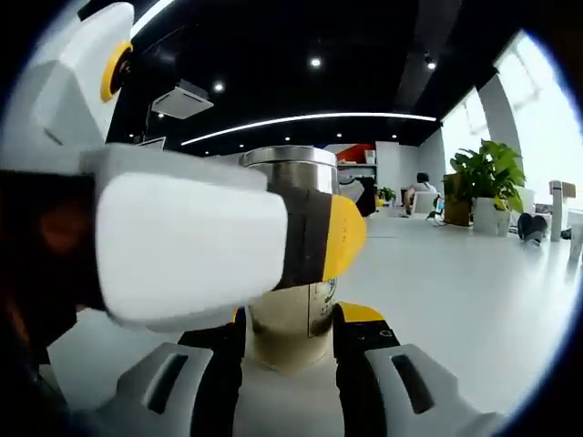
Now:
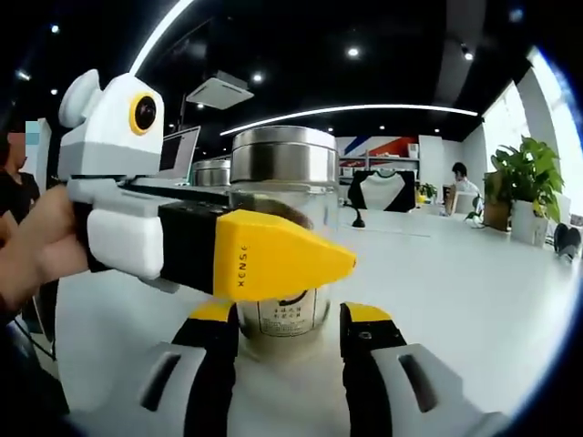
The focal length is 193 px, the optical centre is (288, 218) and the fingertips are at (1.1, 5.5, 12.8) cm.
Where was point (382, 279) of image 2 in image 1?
[363, 279]
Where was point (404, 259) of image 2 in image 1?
[378, 259]
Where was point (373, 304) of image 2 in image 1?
[365, 304]
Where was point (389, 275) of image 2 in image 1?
[368, 274]
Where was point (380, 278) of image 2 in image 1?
[361, 278]
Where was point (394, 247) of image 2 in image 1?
[367, 249]
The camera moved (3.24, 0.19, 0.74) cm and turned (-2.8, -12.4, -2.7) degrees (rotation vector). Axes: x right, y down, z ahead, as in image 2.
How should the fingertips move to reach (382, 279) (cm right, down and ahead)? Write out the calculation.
Same point in image 1: (363, 279)
Lens distortion: too large to triangulate
Estimated depth: about 19.6 cm
Right of the camera: about 10.8 cm
Down from the camera: about 7.2 cm
From the fingertips = (right, down, depth) - fingertips = (10.8, 7.2, 19.6) - (1.1, 5.5, 12.8) = (9.7, 1.7, 6.8) cm
Between the fingers? no
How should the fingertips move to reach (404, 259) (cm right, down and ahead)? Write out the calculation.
Same point in image 1: (378, 259)
Lens distortion: too large to triangulate
Estimated depth: about 25.4 cm
Right of the camera: about 18.0 cm
Down from the camera: about 6.5 cm
From the fingertips = (right, down, depth) - fingertips = (18.0, 6.5, 25.4) - (1.1, 5.5, 12.8) = (16.9, 1.0, 12.6) cm
Between the fingers? no
